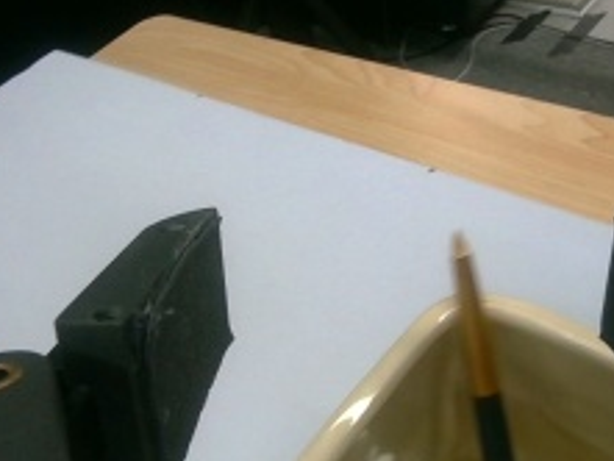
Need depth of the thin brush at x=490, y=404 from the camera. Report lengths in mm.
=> 142 mm.
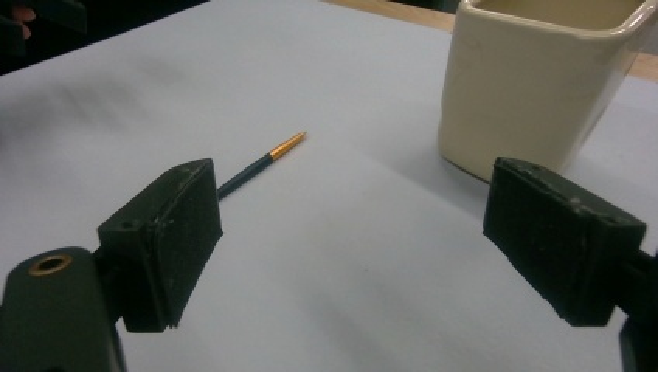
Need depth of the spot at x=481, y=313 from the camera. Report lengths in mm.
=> 168 mm.
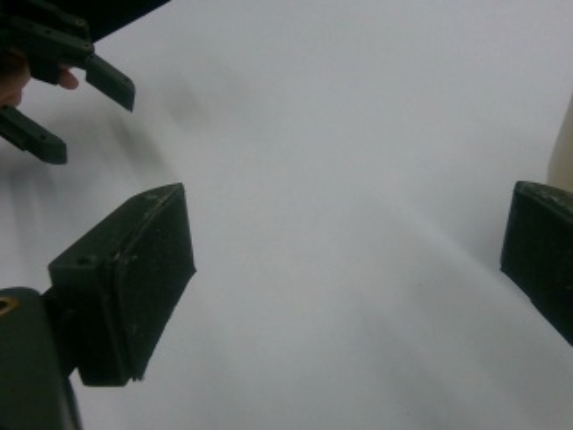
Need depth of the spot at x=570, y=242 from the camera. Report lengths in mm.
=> 74 mm.
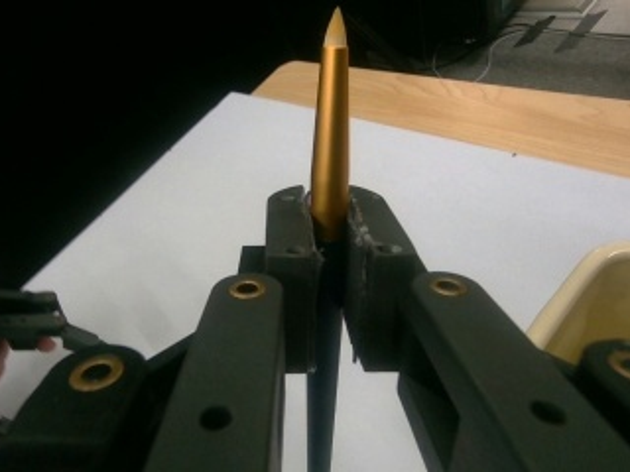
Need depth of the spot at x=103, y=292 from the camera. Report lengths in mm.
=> 437 mm.
